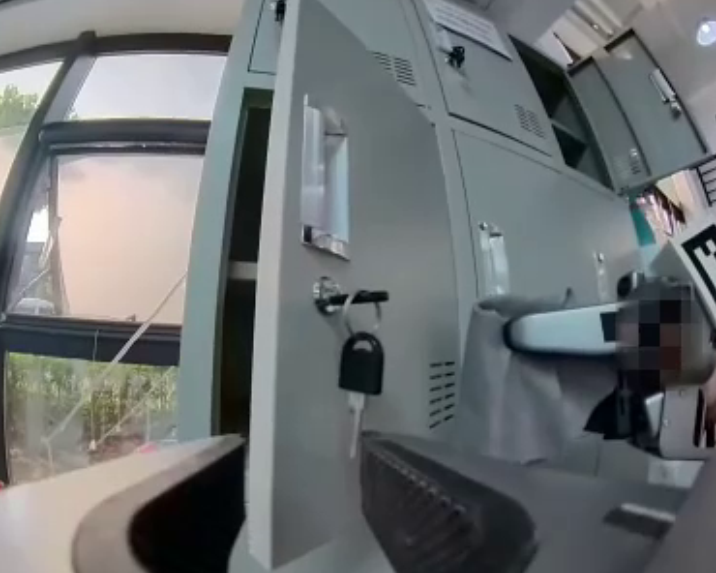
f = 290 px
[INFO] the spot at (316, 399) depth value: 13.6 cm.
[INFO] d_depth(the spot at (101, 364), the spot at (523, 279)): 32.0 cm.
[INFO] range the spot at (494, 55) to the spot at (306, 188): 67.2 cm.
